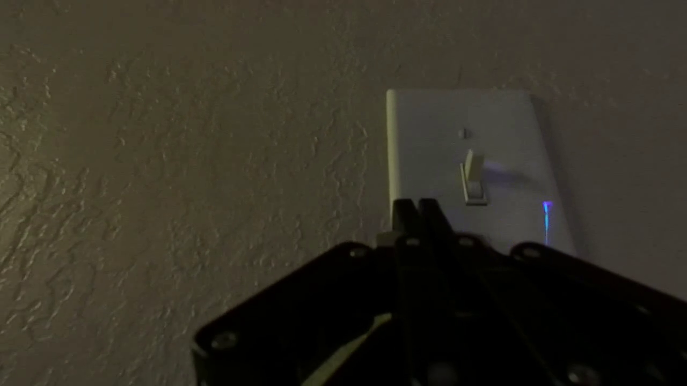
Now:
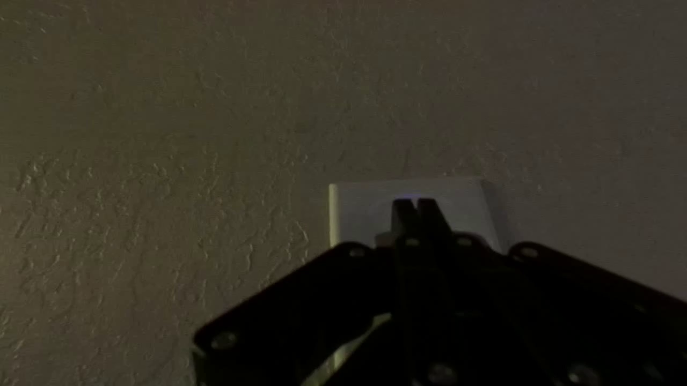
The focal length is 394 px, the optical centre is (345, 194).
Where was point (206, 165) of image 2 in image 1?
[272, 70]
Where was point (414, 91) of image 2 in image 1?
[468, 15]
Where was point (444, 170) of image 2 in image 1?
[495, 85]
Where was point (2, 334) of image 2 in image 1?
[104, 194]
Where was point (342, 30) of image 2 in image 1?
out of view
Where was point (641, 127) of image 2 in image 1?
out of view
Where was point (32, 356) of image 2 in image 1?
[131, 212]
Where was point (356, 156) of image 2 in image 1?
[412, 69]
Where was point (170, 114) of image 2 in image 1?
[237, 26]
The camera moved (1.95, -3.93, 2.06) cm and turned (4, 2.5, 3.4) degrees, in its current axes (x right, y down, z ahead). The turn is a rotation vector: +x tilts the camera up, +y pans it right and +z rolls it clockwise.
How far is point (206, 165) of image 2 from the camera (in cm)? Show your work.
Same point in image 1: (272, 70)
Lens distortion: small
Corrected for the turn = (272, 70) rotated by (-4, -2.5, -3.4) degrees = (249, 104)
Shift in y = 104 - 165 = -61 px
Pixels from centre = 104 - 194 = -90 px
Depth = (focal length * move down - pixels from centre * move ahead) / shift = (394 * (-3.93) - (-90) * 2.06) / (-61) = (-1548.42 - (-185.4)) / (-61) = -1363.02 / (-61) = 22.3 cm
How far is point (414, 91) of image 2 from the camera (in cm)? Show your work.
Same point in image 1: (468, 15)
Lens distortion: small
Corrected for the turn = (468, 15) rotated by (-4, -2.5, -3.4) degrees = (437, 43)
Shift in y = 43 - 91 = -48 px
Pixels from centre = 43 - 194 = -151 px
Depth = (focal length * move down - pixels from centre * move ahead) / shift = (394 * (-3.93) - (-151) * 2.06) / (-48) = (-1548.42 - (-311.06)) / (-48) = -1237.36 / (-48) = 25.8 cm
